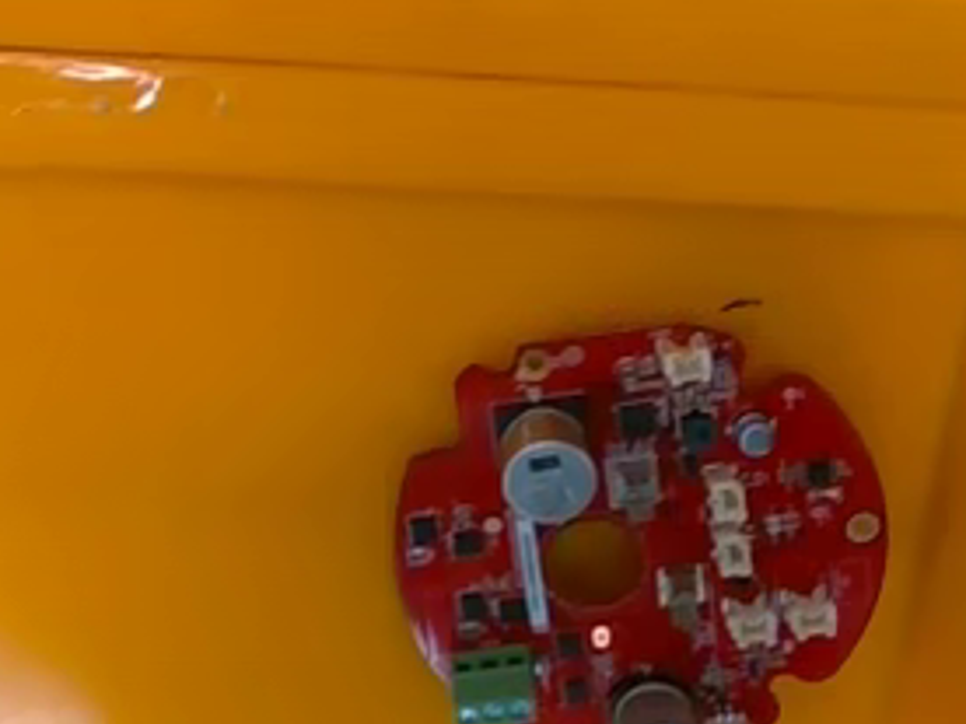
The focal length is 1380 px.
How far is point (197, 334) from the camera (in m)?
0.252
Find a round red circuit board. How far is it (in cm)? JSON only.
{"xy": [579, 522], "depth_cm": 26.2}
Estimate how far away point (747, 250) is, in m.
0.253
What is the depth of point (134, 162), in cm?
17.6
